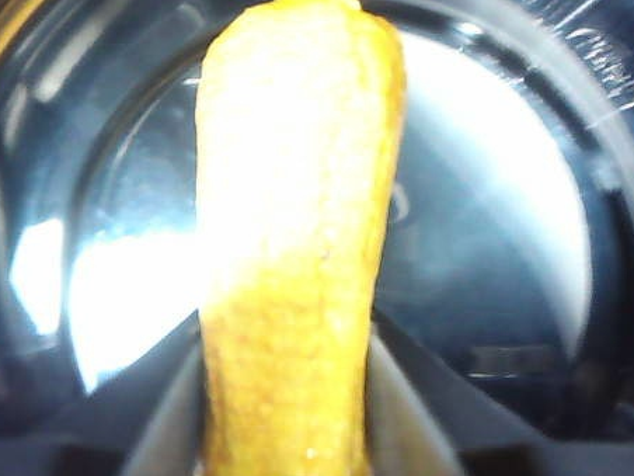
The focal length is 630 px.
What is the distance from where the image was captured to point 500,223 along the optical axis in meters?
0.172

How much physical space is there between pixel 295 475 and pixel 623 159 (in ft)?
0.372

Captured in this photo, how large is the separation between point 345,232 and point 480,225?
7.9 cm

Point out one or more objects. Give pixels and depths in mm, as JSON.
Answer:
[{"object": "corn", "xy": [295, 229], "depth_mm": 101}]

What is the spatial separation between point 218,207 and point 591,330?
117mm

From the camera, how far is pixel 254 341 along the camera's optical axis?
0.104 m

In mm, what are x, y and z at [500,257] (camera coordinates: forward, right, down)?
(173, 49, 5)

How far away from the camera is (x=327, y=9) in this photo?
0.103 metres

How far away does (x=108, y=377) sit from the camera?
3.81 inches

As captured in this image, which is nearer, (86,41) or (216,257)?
(216,257)

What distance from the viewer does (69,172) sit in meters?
0.161

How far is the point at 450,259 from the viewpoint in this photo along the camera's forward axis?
173 mm

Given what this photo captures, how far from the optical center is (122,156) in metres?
0.167

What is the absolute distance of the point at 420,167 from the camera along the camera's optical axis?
16.9 cm

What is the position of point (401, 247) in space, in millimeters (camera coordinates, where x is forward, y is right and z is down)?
(172, 23, 3)

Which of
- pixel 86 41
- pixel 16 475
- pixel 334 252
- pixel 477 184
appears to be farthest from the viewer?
pixel 477 184

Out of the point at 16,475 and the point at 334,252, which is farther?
the point at 334,252

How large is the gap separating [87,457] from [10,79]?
0.097 meters
